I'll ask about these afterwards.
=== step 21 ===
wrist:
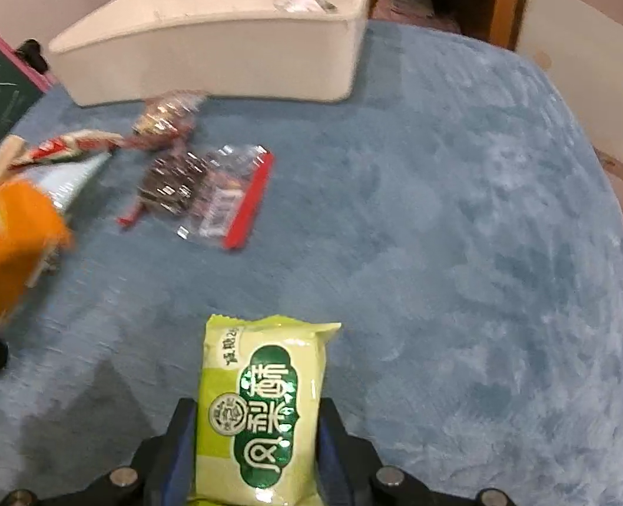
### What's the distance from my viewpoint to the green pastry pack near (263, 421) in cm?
Approximately 9.9 centimeters

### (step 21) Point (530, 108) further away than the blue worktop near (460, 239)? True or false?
True

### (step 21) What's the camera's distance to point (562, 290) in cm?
Approximately 18.8 centimeters

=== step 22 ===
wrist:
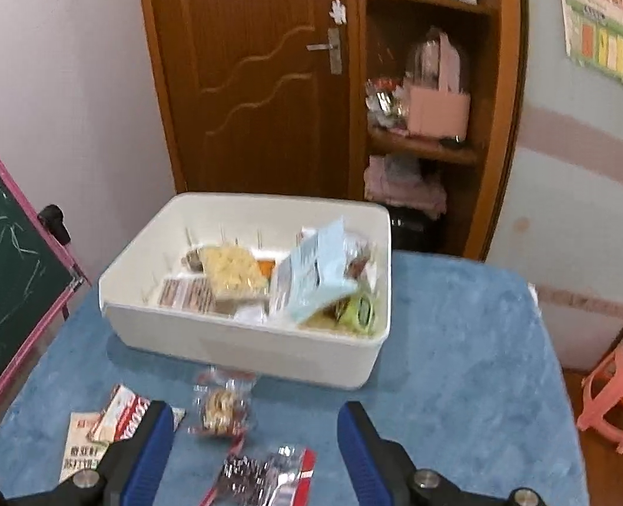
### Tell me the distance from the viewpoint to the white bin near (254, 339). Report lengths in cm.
Approximately 31.9 centimeters

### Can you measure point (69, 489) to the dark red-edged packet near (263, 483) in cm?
Approximately 24.7 centimeters

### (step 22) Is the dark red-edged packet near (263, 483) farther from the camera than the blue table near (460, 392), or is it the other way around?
The blue table

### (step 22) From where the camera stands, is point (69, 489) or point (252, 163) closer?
Point (69, 489)

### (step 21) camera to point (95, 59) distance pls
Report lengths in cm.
Approximately 26.1 centimeters

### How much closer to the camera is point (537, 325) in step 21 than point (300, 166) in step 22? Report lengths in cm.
142.9 centimeters

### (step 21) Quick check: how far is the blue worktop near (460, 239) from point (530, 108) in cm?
Approximately 22.8 centimeters

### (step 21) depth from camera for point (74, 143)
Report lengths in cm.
Approximately 21.6 centimeters

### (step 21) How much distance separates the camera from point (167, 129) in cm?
Approximately 23.5 centimeters

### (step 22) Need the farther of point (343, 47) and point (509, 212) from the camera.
Point (343, 47)

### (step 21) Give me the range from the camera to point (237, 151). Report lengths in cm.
Approximately 25.1 centimeters

